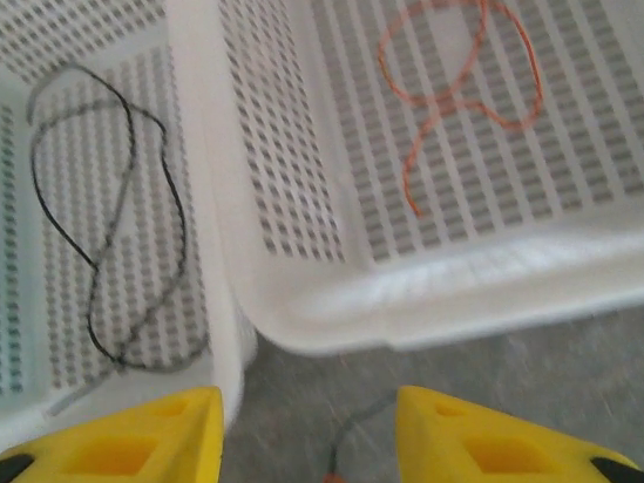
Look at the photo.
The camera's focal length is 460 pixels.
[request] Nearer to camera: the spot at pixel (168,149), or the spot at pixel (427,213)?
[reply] The spot at pixel (427,213)
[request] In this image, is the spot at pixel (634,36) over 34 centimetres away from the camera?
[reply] No
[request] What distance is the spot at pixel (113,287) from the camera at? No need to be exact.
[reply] Roughly 35 centimetres
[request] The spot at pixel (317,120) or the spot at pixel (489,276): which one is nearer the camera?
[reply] The spot at pixel (489,276)
